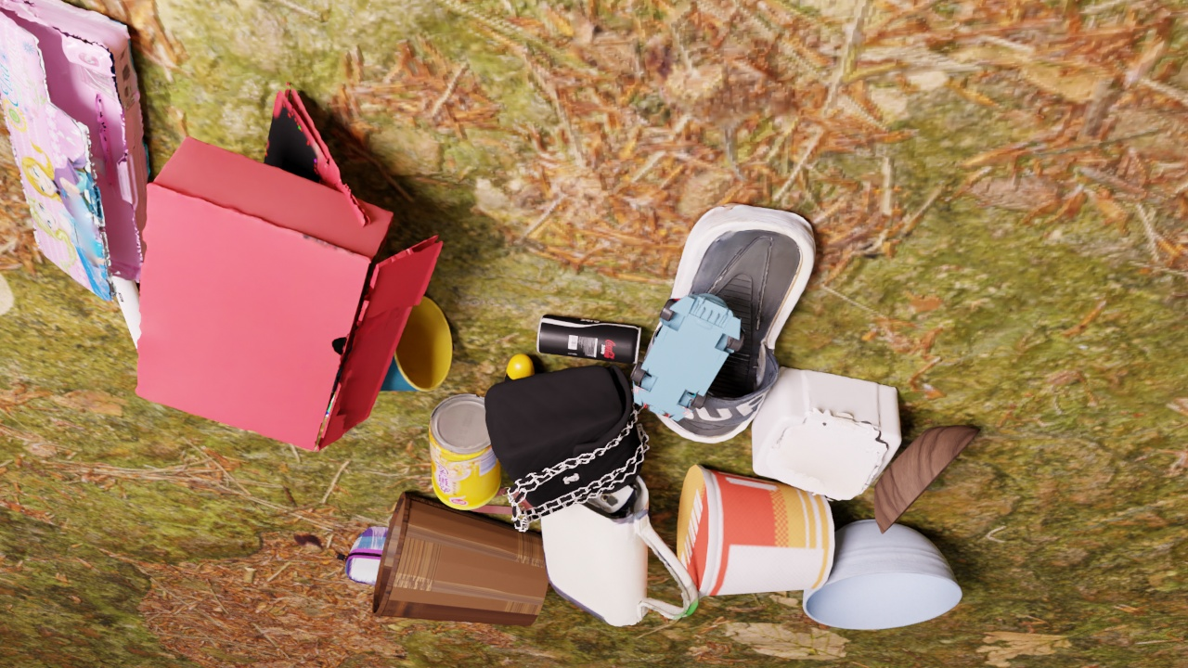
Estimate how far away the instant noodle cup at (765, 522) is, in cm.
81.1
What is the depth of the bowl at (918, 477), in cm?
72.3
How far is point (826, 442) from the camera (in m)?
0.653
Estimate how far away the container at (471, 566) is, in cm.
93.5
